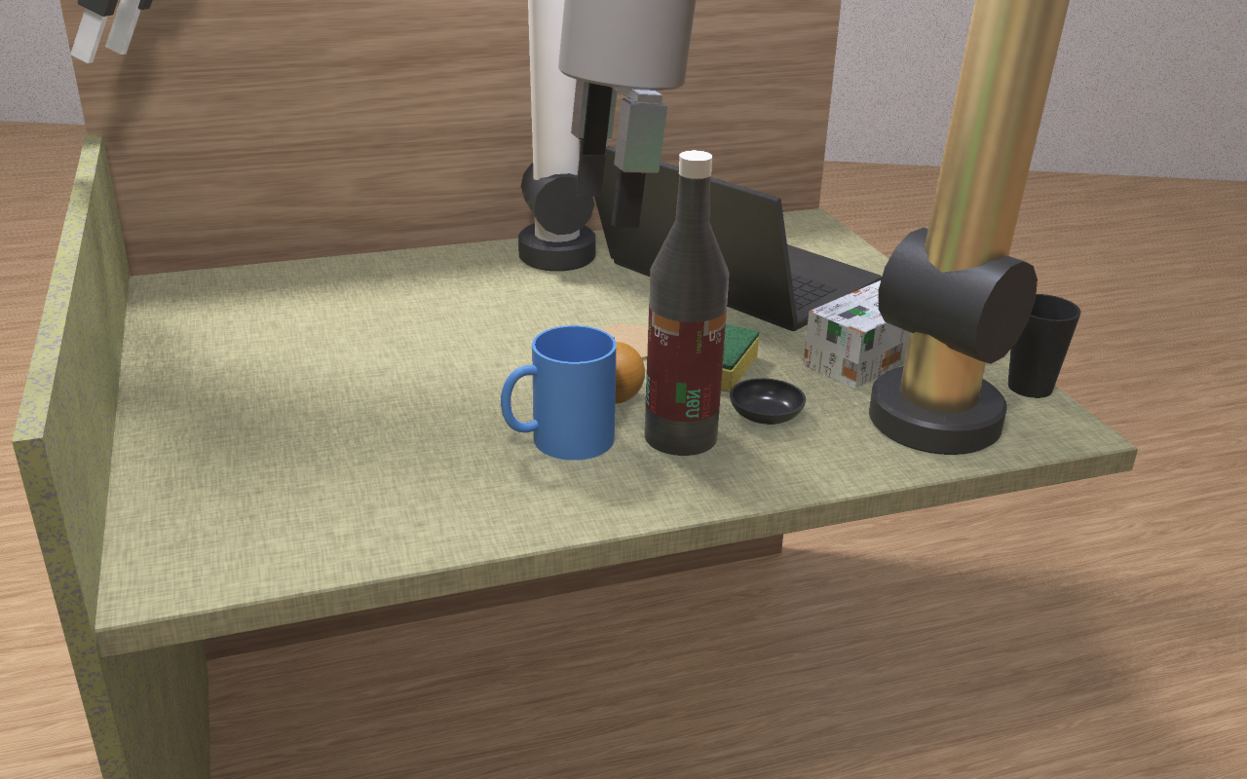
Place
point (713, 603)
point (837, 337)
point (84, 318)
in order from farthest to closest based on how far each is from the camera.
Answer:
point (713, 603), point (837, 337), point (84, 318)

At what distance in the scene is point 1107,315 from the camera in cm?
314.7

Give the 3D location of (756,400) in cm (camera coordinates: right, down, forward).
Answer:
(14.5, 1.2, 128.5)

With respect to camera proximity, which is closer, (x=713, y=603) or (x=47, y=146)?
(x=713, y=603)

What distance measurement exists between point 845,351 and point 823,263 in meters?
0.32

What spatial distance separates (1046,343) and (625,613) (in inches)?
38.94

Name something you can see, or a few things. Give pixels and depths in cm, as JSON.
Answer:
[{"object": "bowl", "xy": [767, 400], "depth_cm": 128.6}, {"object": "mug", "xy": [569, 392], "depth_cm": 114.3}]

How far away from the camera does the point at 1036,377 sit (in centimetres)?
129.9

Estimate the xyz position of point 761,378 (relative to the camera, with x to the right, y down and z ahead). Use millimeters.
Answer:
(151, -12, 1292)

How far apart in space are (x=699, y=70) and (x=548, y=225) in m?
0.34

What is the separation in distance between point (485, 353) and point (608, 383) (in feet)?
0.87

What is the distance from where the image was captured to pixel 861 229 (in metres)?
3.66

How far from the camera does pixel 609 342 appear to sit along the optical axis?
118.2 cm

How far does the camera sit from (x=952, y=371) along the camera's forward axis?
1.19 m

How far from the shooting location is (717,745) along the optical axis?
1.77 m

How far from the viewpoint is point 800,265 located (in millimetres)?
1599

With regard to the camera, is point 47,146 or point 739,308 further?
point 47,146

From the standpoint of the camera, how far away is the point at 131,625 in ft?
3.12
